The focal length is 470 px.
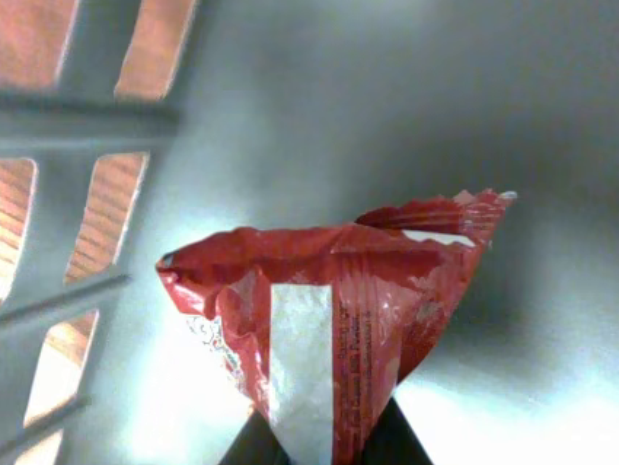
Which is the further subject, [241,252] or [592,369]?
[592,369]

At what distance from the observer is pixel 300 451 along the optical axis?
63 mm

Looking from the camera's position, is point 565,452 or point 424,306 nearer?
point 424,306

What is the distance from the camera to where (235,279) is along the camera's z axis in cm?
6.5

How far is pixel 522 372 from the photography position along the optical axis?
3.80 inches

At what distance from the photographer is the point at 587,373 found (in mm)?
93

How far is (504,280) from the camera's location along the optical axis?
9.3 cm

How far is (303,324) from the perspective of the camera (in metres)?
0.062

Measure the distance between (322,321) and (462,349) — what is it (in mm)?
50

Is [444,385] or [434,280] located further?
[444,385]

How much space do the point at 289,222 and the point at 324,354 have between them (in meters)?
0.044

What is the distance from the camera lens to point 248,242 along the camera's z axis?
0.226ft

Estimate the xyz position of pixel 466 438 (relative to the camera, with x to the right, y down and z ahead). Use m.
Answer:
(0.035, 0.046, 0.103)

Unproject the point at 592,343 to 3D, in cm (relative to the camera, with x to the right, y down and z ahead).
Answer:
(5.6, 2.2, 9.2)

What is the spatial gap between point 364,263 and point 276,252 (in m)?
0.013

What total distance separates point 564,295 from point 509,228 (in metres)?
0.017

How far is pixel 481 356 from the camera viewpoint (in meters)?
0.098

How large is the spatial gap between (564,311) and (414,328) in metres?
0.044

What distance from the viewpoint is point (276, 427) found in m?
0.069

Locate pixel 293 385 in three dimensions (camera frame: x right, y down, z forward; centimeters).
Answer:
(-0.2, 2.0, 6.1)

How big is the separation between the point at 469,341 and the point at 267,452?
0.172ft
